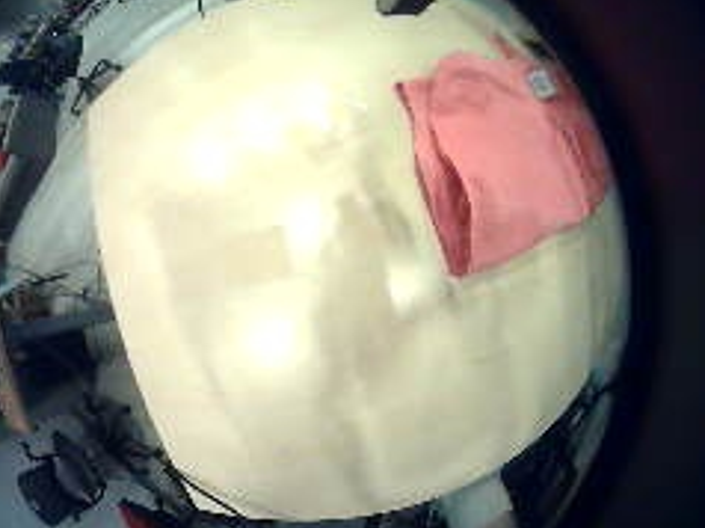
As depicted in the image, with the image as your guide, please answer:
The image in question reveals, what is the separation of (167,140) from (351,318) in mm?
282

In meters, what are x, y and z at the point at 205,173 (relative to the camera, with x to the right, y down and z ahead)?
(-0.137, -0.100, 0.185)

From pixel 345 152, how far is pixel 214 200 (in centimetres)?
13.2

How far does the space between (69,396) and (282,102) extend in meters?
2.35

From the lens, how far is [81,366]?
0.61m

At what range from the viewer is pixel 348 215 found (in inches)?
7.86

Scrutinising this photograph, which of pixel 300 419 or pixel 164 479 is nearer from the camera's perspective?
pixel 300 419

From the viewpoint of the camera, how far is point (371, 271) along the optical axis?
0.20 metres

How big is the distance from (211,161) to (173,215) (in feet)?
0.24

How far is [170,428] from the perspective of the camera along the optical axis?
166 millimetres

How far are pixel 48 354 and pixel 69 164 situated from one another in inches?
65.93

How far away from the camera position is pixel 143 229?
173 millimetres

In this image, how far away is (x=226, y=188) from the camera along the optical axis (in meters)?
0.19

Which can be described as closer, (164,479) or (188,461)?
(188,461)

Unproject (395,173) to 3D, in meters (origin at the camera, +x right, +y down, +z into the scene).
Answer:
(0.042, -0.078, 0.206)

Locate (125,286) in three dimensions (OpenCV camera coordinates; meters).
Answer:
(-0.260, 0.022, 0.166)

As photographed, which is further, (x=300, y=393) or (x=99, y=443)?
(x=99, y=443)

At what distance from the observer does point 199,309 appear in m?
0.18

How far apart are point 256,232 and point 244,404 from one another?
6.97 inches

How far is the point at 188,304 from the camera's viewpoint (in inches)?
6.99

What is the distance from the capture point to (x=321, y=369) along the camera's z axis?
19.3cm
